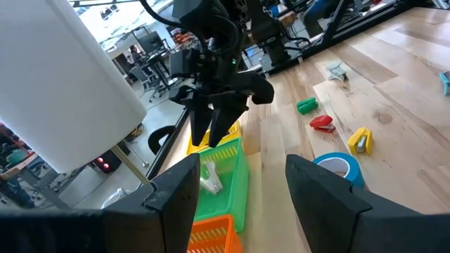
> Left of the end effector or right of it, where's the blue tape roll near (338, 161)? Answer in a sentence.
To grasp the blue tape roll near (338, 161), the jaws have to slide right.
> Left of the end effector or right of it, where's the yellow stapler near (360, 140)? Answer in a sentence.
To grasp the yellow stapler near (360, 140), the jaws have to slide right.
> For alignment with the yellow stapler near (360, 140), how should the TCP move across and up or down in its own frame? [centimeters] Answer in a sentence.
In the gripper frame, pointing the fingers straight at the yellow stapler near (360, 140) calls for a shift of 17 centimeters right and 6 centimeters down.
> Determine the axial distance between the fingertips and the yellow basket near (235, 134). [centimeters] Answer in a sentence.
Looking down the gripper's axis, the fingertips are behind the yellow basket near (235, 134) by 30 centimeters.
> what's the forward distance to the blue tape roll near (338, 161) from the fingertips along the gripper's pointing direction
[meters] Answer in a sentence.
The blue tape roll near (338, 161) lies ahead of the gripper tips, along the gripper axis, by 0.16 meters.
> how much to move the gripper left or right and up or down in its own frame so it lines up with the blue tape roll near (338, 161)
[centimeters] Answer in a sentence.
To line the gripper up with the blue tape roll near (338, 161) in its own frame, it should move 13 centimeters right and 8 centimeters down.
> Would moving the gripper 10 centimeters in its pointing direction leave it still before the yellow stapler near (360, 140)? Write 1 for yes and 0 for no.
1
